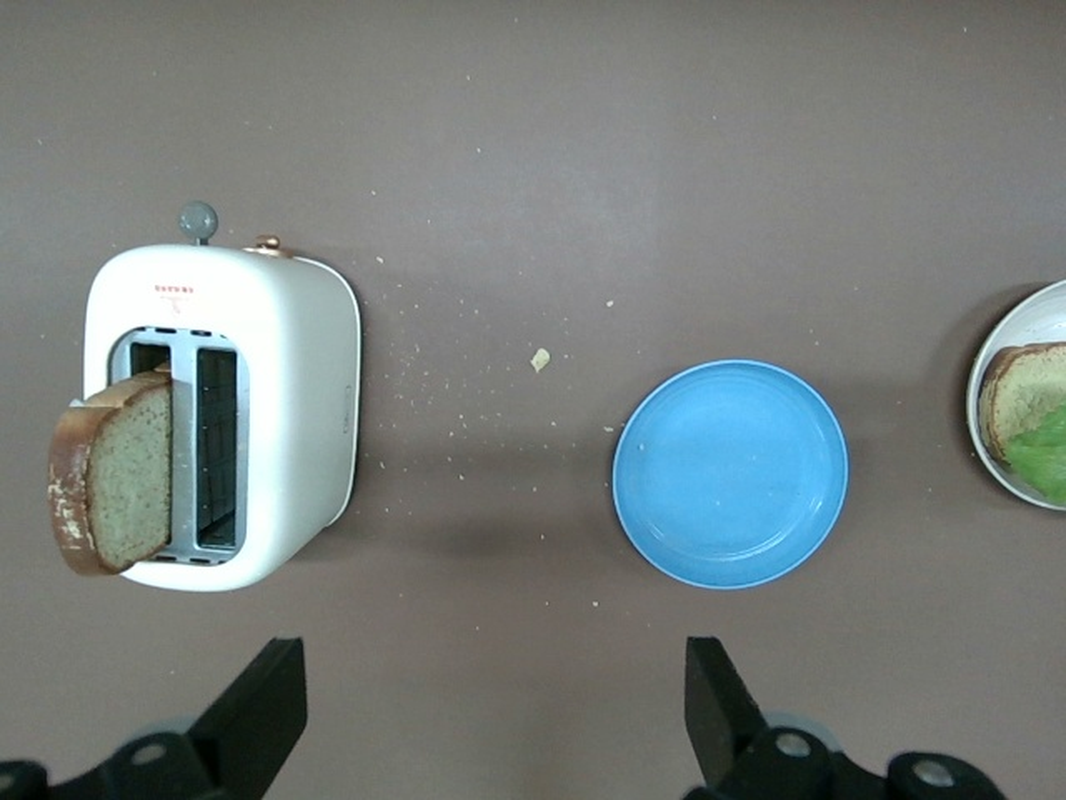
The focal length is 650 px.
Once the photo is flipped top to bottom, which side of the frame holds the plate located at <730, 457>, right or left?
Right.
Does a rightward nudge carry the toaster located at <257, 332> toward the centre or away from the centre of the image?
Toward the centre.
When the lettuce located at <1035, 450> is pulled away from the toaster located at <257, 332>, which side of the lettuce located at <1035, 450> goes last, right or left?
Left.
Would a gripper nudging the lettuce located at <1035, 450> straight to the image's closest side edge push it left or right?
Right.
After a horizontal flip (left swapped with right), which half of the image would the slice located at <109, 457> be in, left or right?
Right.
